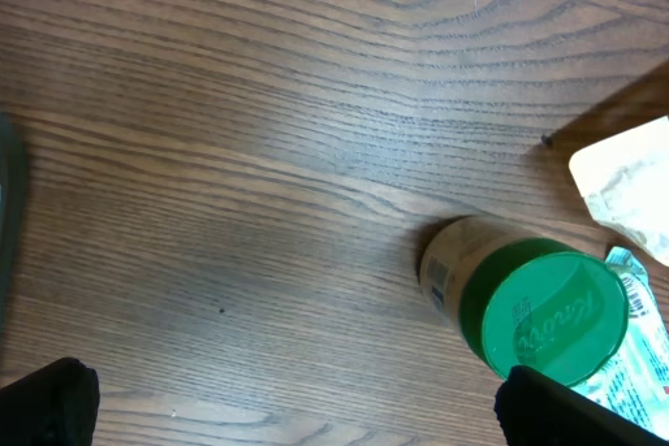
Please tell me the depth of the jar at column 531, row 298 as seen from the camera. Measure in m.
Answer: 0.179 metres
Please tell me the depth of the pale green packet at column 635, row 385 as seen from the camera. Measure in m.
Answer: 0.251 metres
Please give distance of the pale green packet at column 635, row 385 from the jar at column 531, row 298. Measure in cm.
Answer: 14.1 centimetres
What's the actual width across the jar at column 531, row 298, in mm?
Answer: 62 millimetres
